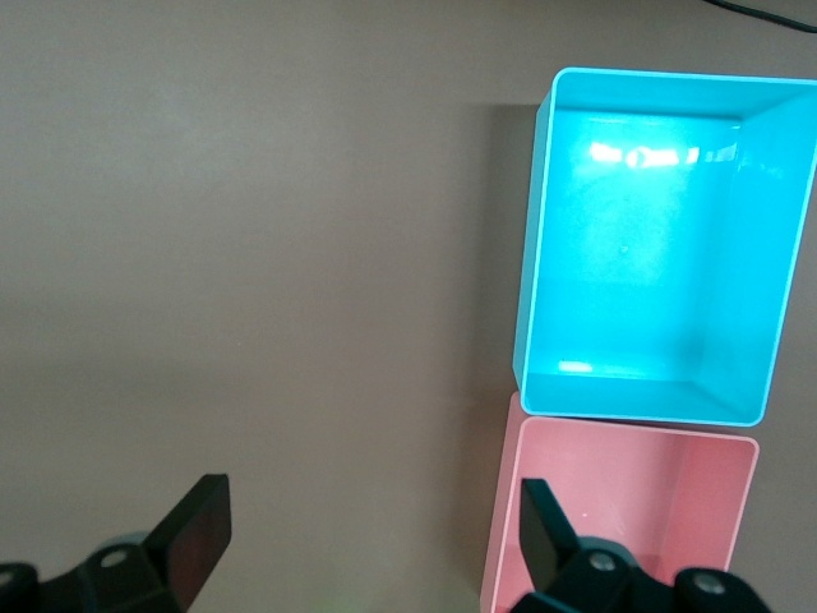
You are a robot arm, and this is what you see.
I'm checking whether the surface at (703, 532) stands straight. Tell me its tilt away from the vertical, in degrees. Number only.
4
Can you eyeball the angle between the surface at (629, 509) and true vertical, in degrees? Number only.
90
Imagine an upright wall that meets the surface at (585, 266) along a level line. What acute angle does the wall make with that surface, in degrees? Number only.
90
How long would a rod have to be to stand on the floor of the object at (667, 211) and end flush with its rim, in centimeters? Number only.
9.7
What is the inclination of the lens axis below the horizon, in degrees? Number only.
79
